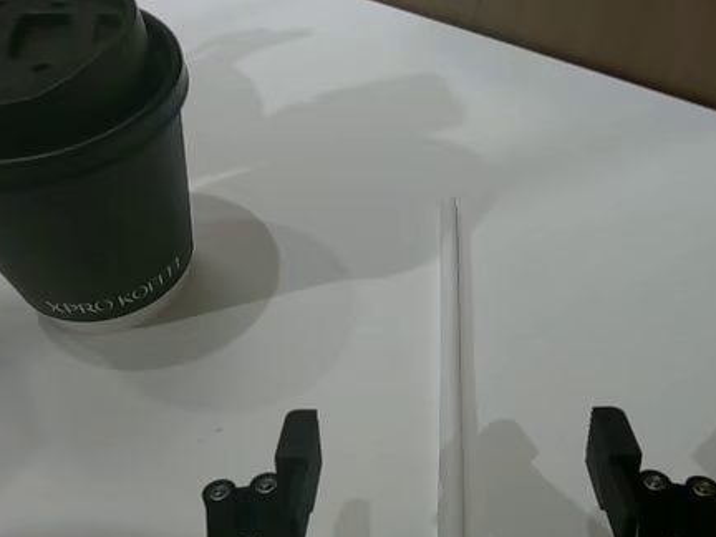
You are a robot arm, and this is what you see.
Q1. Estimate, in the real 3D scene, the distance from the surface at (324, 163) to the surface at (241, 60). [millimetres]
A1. Around 101 mm.

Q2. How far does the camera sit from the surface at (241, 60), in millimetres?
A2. Around 385 mm.

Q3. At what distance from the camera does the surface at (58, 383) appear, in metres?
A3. Around 0.244 m.

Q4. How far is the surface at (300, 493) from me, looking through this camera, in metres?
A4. Around 0.149 m.

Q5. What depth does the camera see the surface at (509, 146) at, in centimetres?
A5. Around 34.0 cm.

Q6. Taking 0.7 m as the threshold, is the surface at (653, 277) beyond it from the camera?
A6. No.

